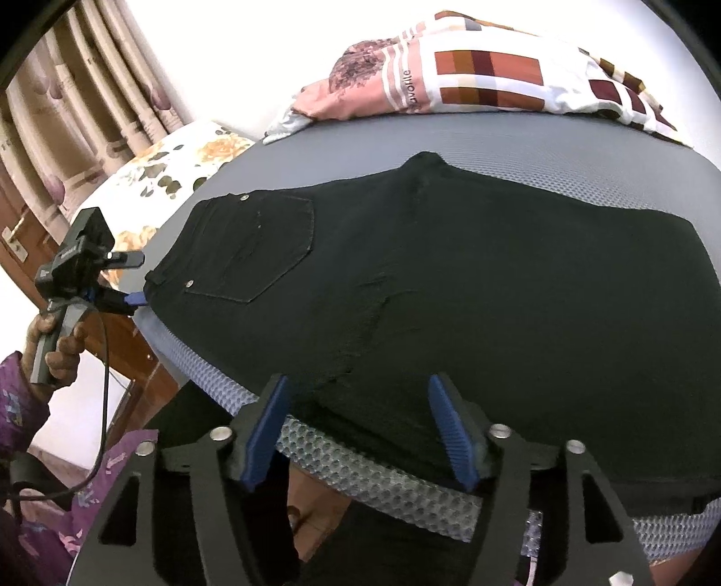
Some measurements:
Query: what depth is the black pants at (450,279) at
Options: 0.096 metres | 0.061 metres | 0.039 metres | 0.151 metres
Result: 0.151 metres
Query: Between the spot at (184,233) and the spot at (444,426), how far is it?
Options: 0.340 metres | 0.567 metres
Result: 0.340 metres
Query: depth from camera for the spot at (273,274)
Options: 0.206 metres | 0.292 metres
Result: 0.206 metres
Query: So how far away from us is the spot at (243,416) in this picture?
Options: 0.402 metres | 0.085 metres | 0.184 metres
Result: 0.085 metres
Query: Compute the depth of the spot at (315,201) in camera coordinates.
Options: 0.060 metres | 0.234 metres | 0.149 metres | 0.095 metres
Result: 0.234 metres
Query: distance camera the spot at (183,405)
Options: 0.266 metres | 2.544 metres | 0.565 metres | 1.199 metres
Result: 0.266 metres
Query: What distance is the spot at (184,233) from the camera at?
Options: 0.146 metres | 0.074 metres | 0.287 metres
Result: 0.287 metres
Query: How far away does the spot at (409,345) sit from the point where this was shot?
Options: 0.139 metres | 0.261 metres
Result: 0.139 metres
